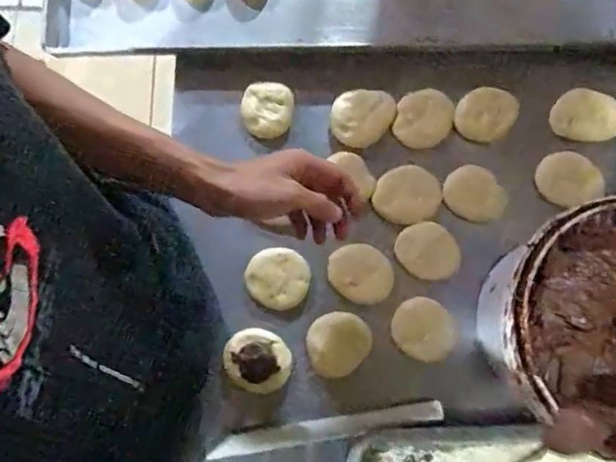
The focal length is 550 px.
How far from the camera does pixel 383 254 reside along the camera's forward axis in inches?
24.96

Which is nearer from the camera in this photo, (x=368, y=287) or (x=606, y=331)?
(x=606, y=331)

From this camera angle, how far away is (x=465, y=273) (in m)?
0.642

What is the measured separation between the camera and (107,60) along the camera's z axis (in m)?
0.664

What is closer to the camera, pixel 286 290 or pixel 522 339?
pixel 522 339

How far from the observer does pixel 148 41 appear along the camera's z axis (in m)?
0.667

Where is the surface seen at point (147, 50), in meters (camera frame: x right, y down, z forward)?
(-0.198, -0.223, 0.663)

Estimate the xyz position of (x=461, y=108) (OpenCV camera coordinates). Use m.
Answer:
(0.188, -0.151, 0.664)

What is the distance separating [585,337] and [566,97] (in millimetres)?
335

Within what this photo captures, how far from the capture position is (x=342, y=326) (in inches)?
24.06

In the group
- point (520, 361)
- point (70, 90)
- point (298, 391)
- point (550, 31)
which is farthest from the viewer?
point (550, 31)

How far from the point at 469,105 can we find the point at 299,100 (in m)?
0.210

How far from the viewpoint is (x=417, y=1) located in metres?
0.683

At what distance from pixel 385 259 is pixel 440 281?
0.074 m

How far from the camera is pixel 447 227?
2.121 ft

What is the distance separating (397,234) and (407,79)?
0.194 m

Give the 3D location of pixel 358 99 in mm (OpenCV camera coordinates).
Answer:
(62, -160, 659)

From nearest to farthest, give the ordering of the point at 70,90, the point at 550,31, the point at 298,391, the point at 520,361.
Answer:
the point at 70,90
the point at 520,361
the point at 298,391
the point at 550,31

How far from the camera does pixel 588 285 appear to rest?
0.464 metres

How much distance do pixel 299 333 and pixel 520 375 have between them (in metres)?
0.240

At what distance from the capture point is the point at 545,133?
0.663 m

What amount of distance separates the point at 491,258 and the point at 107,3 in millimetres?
573

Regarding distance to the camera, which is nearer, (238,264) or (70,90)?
(70,90)
